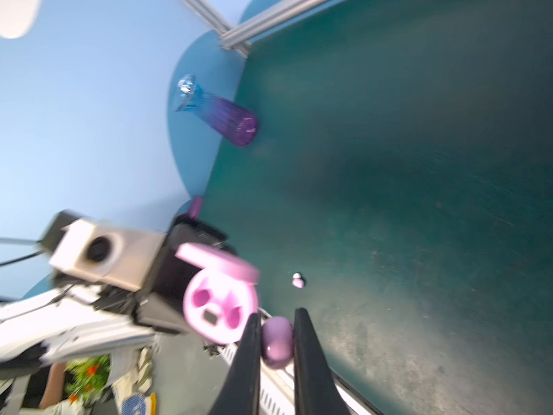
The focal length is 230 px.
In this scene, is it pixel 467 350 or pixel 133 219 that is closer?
pixel 467 350

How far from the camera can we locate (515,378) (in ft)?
0.906

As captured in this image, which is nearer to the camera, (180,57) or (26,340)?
(26,340)

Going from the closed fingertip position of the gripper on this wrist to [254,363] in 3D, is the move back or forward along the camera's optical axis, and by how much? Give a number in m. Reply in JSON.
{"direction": "back", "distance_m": 0.028}

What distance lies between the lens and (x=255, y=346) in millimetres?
77

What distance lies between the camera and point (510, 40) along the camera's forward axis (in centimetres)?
33.1

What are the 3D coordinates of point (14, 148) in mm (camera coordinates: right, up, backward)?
(-604, 127, -505)

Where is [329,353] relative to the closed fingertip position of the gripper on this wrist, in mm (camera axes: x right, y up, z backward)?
(92, -185, -314)

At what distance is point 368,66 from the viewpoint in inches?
18.62

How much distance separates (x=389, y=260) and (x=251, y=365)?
362 millimetres

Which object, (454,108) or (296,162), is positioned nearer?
(454,108)

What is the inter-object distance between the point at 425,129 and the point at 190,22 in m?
0.737

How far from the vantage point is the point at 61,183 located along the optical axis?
578 mm

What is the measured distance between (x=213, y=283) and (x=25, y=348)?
1.280 feet

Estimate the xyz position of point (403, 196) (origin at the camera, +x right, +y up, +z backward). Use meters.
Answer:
(0.204, 0.018, -0.384)

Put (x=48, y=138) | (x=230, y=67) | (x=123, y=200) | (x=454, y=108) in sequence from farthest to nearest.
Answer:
(x=230, y=67)
(x=123, y=200)
(x=48, y=138)
(x=454, y=108)

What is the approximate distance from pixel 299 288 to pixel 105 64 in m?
0.716

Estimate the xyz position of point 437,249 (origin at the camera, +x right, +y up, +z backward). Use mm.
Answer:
(227, -55, -342)

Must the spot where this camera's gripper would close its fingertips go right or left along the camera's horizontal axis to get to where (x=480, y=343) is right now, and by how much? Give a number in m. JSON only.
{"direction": "right", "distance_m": 0.247}

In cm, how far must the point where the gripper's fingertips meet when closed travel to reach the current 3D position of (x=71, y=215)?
15.6

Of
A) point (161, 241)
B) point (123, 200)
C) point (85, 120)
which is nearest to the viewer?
point (161, 241)

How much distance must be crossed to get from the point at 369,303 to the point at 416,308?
6.5cm

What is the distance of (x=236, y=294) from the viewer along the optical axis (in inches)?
6.06

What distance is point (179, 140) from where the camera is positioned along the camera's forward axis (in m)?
0.739

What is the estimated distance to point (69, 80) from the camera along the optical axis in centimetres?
53.9

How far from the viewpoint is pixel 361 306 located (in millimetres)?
392

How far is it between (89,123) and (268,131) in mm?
475
